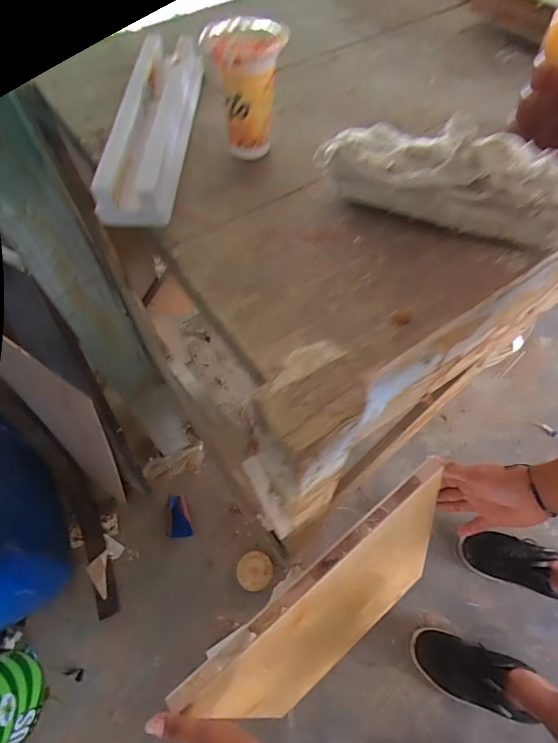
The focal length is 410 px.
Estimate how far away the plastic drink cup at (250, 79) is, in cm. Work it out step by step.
Edge pixels: (262, 17), (237, 158)
Actual span ≈ 13.3 cm
Apparent span = √((262 - 237)² + (158 - 17)²) = 143 px
Depth = focal length × actual span / apparent span = 410 × 13.3 / 143 = 38.1 cm
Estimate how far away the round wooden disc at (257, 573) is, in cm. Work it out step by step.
Edge pixels: (254, 550), (254, 592)
Actual span ≈ 10.2 cm
Apparent span = 592 - 550 = 42 px
Depth = focal length × actual span / apparent span = 410 × 10.2 / 42 = 99.6 cm
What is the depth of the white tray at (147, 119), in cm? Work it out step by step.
Edge pixels: (181, 36), (136, 228)
Actual span ≈ 20.1 cm
Apparent span = √((181 - 136)² + (228 - 36)²) = 197 px
Depth = focal length × actual span / apparent span = 410 × 20.1 / 197 = 41.8 cm
